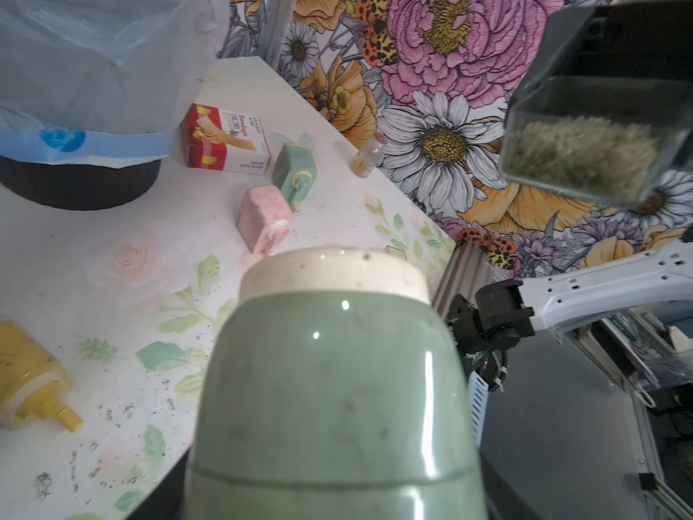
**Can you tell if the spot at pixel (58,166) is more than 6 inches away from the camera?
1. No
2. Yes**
2.

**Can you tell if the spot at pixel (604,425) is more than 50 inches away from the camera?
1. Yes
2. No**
2.

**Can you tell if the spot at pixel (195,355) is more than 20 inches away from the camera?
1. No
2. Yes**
1.

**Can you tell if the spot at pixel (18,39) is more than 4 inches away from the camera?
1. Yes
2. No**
1.

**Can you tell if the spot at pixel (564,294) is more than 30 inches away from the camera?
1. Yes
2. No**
2.

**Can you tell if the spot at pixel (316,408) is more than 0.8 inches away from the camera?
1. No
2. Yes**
2.

